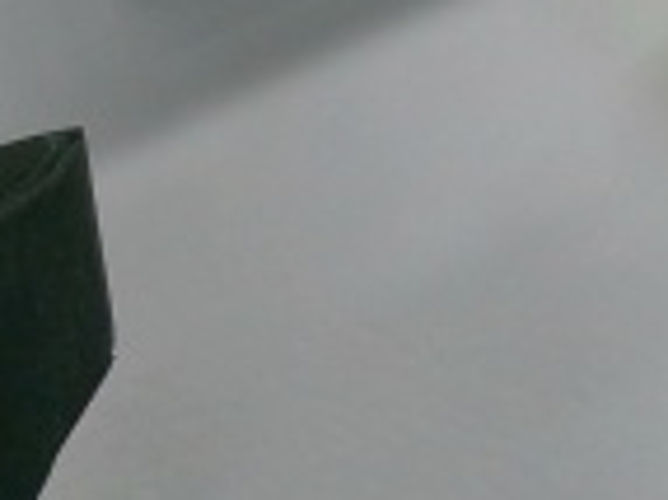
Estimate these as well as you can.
Camera distance of point [497, 278], in centimeters? Round it. Just the number. Answer: 22
How far off is point [305, 338] from point [49, 81], in centimeters? Round it. Just the number. Answer: 9
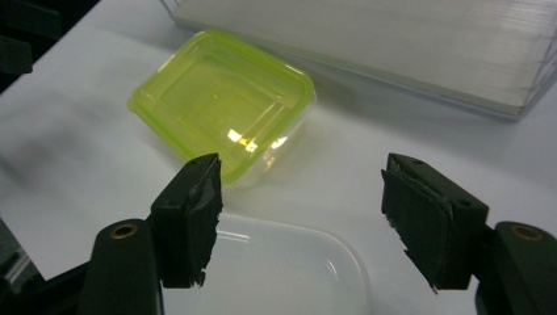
Camera distance of point [305, 99], in centimeters? Round it. Just the number. Answer: 21
How far off is point [74, 193] from point [305, 99], in centimeters? Round it. Just the number. Answer: 26
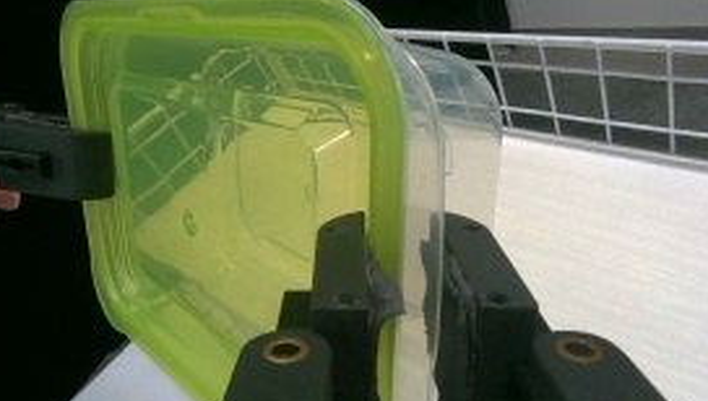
Camera distance of the tub at [230, 162], in centimeters? Round it. Just the number. Answer: 18
How far off is point [464, 363] from the tub at [230, 162], in centimeters? Round it. Just the number. Answer: 12
